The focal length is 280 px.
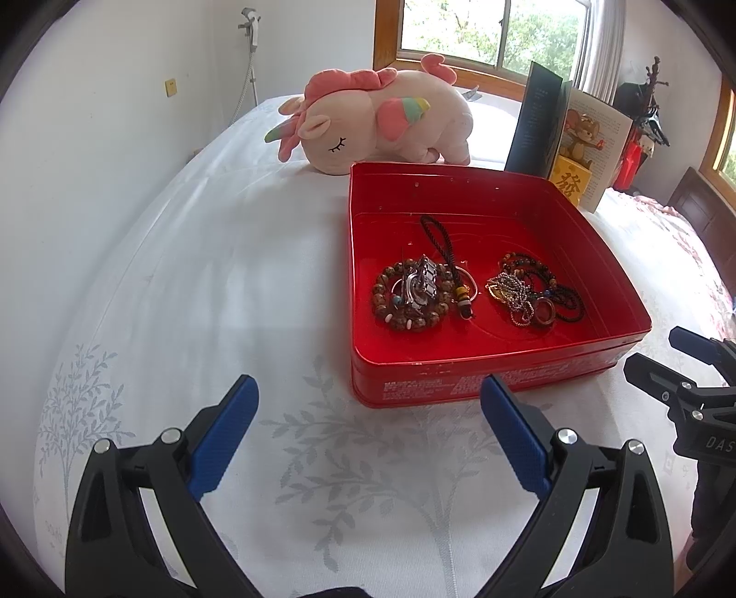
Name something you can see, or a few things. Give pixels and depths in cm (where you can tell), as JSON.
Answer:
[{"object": "wooden bead bracelet", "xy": [384, 299]}, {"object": "pink plush unicorn", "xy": [382, 124], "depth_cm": 31.3}, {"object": "silver chain", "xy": [511, 288]}, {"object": "dark cord charm", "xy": [437, 235]}, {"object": "red tin box", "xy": [510, 378]}, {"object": "silver watch", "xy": [421, 283], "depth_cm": 22.6}]

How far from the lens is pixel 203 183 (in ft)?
1.305

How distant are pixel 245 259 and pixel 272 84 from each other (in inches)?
63.44

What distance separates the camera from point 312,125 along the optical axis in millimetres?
288

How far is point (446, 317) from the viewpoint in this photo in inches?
9.18

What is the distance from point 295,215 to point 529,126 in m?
0.340

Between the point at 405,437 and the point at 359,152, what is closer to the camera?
the point at 405,437

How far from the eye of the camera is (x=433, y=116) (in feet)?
1.097

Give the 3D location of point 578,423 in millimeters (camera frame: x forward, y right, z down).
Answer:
(168, 171, 98)

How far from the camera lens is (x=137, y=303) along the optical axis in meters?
0.239

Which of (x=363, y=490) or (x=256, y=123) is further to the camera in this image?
(x=256, y=123)

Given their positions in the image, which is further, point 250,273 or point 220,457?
point 250,273

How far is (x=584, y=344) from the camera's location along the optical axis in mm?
139

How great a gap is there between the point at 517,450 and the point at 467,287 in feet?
0.647

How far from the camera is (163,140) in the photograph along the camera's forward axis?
88.4 cm

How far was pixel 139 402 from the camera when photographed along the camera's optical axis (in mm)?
174

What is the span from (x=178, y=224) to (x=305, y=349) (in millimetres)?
289

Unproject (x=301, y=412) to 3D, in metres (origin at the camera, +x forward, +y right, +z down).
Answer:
(0.182, -0.047, 0.076)
